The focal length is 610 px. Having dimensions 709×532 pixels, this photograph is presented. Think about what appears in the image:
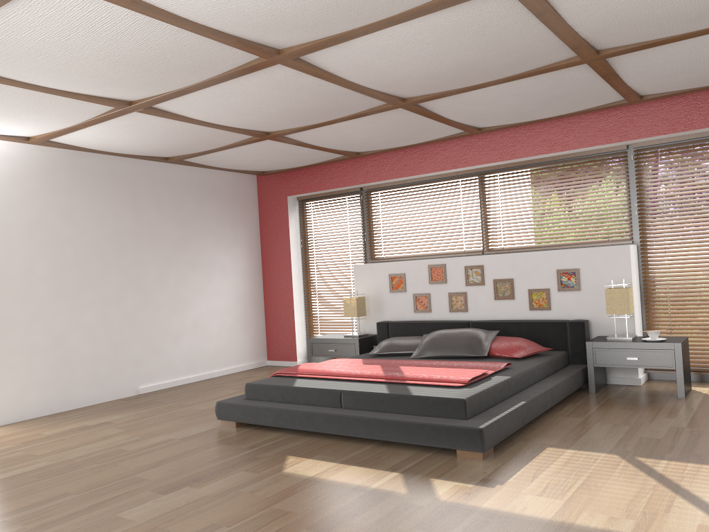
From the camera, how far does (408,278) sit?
6505 millimetres

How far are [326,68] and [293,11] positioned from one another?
0.96m

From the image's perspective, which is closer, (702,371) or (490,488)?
(490,488)

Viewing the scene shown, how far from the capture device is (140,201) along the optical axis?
6.43 meters

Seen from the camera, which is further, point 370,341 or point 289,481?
point 370,341

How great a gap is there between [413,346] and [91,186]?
3.47 meters

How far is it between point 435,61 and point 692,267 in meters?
3.12

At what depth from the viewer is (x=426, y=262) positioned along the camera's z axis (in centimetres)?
637

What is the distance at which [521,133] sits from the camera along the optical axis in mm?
5868

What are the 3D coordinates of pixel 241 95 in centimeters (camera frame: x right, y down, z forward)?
(-76, -115, 414)

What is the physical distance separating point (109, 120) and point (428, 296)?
135 inches

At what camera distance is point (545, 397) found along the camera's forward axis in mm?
4302

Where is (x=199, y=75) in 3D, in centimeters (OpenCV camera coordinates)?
(-94, -116, 373)

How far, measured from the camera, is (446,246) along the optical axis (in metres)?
6.55

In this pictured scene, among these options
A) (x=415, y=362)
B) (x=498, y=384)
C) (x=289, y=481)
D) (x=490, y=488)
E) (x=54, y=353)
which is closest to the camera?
(x=490, y=488)

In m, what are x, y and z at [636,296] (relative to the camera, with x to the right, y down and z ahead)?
(2.46, 0.27, 5.35)

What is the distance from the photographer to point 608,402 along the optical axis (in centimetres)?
468

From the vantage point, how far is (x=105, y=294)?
6.04m

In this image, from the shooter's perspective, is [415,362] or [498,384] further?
[415,362]

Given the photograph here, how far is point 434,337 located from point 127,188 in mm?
3465

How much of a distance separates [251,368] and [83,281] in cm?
244

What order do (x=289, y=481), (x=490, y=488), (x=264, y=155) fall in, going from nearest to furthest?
(x=490, y=488) → (x=289, y=481) → (x=264, y=155)

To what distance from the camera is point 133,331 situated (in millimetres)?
6273
